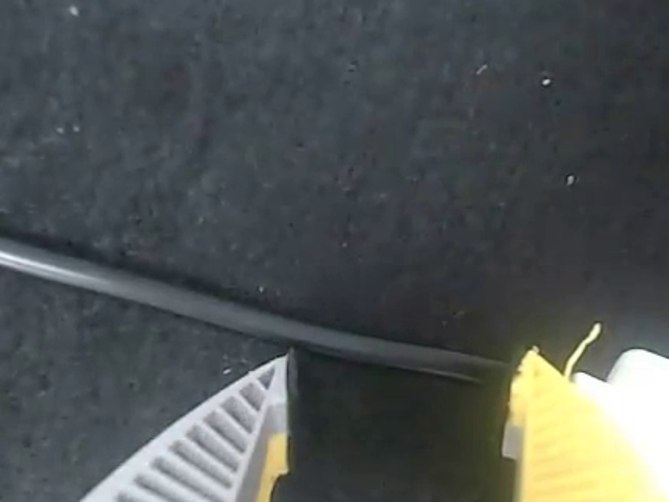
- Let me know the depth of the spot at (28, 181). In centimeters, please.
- 11.7 centimeters
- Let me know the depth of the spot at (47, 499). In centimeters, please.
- 12.8 centimeters
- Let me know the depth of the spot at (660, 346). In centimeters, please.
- 13.1 centimeters
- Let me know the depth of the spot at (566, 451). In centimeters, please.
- 9.8 centimeters
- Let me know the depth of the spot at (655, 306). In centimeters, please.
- 13.0 centimeters
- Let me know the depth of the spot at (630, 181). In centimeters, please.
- 12.5 centimeters
